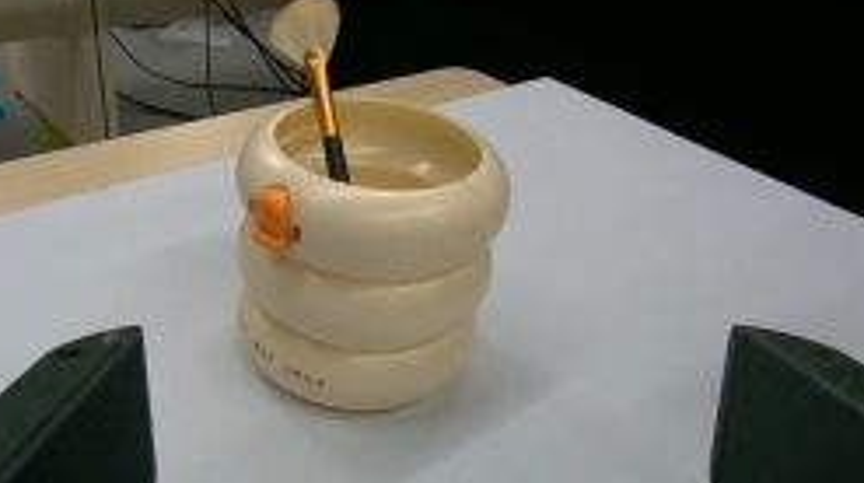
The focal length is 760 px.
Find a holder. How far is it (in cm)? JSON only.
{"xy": [372, 253], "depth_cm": 25.5}
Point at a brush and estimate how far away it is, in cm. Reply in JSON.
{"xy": [316, 68], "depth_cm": 28.8}
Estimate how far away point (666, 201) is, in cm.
49.0
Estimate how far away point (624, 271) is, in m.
0.42
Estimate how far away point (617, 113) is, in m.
0.61
